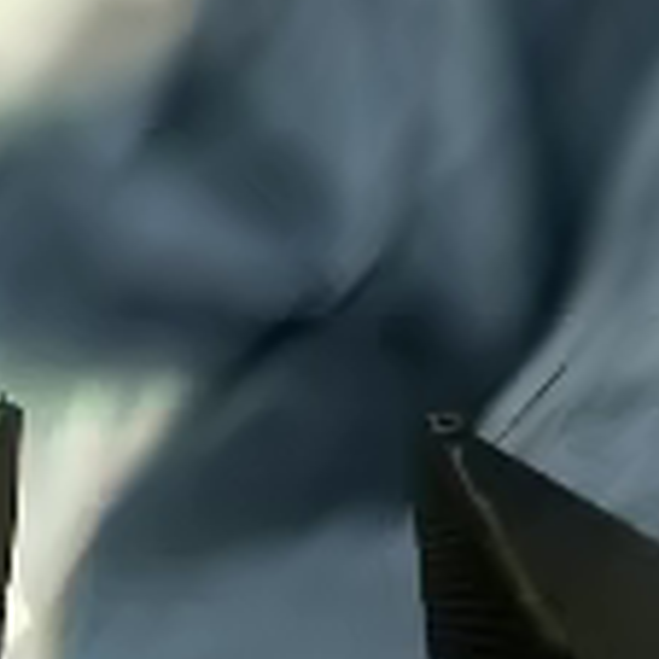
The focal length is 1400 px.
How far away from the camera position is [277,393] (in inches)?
13.48

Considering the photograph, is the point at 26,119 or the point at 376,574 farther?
the point at 376,574

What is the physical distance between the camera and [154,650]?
34.9 centimetres

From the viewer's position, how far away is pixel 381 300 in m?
0.35

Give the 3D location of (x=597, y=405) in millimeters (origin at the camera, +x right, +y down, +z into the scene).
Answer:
(78, 22, 415)

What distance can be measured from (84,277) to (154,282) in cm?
1.8

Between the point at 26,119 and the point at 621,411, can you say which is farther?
the point at 621,411

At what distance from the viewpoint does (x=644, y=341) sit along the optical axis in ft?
1.37

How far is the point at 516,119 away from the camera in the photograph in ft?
1.17

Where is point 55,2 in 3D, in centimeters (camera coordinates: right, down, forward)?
(-5.4, -6.5, 27.3)

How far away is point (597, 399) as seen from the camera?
414 millimetres

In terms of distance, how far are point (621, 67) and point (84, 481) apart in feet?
0.58

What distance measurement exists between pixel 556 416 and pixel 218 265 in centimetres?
13.1

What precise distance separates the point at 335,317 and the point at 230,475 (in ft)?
0.15

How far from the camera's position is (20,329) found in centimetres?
29.5

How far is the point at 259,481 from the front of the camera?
0.35 metres

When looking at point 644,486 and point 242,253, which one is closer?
point 242,253

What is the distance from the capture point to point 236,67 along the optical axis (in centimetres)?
30.3

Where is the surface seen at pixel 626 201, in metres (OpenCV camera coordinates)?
(0.082, -0.036, 0.392)

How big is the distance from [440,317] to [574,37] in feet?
0.26

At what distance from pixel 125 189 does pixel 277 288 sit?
5.0 centimetres
